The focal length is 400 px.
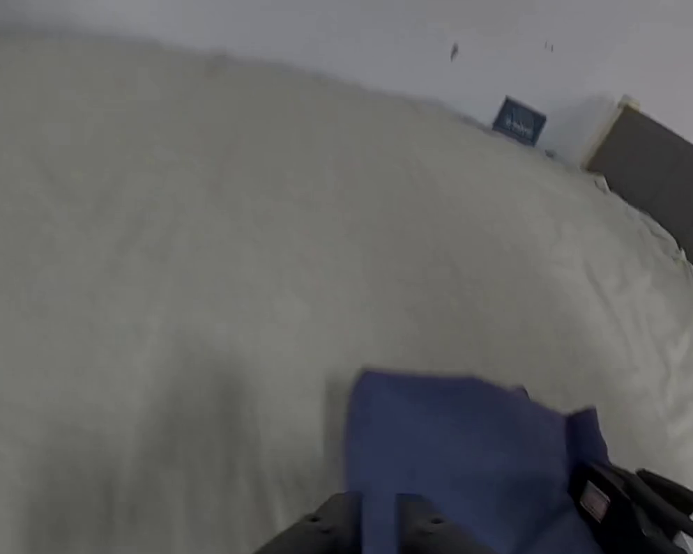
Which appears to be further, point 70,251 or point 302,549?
point 70,251

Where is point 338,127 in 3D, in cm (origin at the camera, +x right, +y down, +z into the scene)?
(-1.5, -22.4, 56.8)

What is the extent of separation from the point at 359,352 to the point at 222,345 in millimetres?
85

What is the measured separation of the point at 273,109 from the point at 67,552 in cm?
56.5

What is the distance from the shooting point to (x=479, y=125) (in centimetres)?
106.7

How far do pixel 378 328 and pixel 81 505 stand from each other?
206mm

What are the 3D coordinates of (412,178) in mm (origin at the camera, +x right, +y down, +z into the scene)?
(83, -129, 496)

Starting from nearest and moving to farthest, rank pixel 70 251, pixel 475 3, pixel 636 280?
pixel 70 251
pixel 636 280
pixel 475 3

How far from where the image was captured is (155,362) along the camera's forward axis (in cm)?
19.1

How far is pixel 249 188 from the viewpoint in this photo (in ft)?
1.142

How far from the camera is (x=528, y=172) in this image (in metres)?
0.771

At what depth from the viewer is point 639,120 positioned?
3.162 feet

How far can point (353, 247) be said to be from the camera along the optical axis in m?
0.331

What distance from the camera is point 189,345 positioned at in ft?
0.679

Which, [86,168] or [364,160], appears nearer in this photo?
[86,168]

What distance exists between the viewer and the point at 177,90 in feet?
1.683

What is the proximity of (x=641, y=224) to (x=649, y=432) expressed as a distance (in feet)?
2.457

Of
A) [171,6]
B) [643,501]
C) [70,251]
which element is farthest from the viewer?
[171,6]

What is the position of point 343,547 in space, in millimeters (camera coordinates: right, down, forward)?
(-2, 61, 76)

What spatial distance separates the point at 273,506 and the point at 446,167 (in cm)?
54.2

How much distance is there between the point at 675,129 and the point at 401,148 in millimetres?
1429

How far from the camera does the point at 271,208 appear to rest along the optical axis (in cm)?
33.6

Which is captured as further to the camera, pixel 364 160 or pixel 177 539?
pixel 364 160
